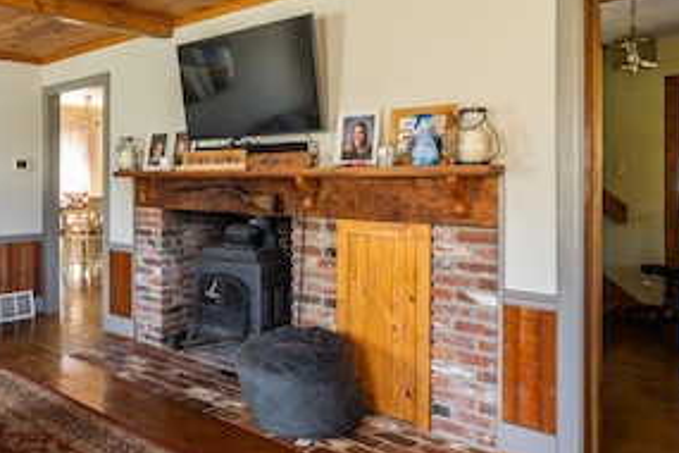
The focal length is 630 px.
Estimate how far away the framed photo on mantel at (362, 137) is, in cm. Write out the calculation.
Edge pixels: (359, 112), (359, 164)
True size ≈ 27.7 cm
Size in the image = 164 − 112 = 52 px
Distance = focal length × true size / size in the image = 630 × 27.7 / 52 = 335.6 cm
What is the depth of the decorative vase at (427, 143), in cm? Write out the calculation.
Edge pixels: (425, 113), (425, 166)
True size ≈ 24.6 cm
Size in the image = 166 − 113 = 53 px
Distance = focal length × true size / size in the image = 630 × 24.6 / 53 = 292.4 cm
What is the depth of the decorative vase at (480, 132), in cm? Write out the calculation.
Edge pixels: (477, 106), (477, 164)
True size ≈ 26.1 cm
Size in the image = 164 − 106 = 58 px
Distance = focal length × true size / size in the image = 630 × 26.1 / 58 = 283.5 cm
